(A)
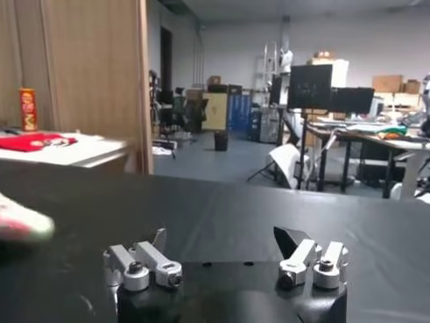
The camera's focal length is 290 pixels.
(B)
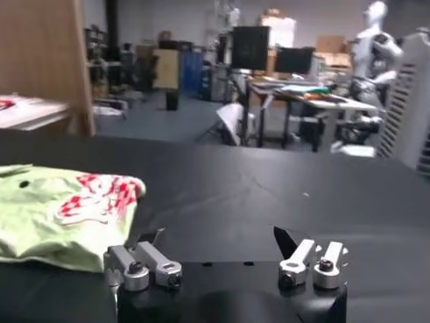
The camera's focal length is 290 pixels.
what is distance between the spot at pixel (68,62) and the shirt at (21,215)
Approximately 1.47 meters
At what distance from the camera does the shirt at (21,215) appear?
Approximately 0.35 meters
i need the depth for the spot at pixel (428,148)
Approximately 1.09 meters
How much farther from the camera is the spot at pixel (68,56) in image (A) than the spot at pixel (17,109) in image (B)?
0.40 meters
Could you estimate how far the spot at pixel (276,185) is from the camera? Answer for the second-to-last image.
Approximately 3.39 meters
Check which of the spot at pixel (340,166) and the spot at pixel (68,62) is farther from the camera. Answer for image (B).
The spot at pixel (68,62)
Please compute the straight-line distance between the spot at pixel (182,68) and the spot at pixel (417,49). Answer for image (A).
Approximately 5.84 meters
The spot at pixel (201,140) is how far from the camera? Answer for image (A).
Approximately 6.44 meters
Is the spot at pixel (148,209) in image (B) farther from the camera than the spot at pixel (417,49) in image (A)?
No
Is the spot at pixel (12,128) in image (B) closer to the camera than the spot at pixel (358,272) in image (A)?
No
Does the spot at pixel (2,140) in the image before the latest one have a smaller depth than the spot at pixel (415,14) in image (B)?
Yes
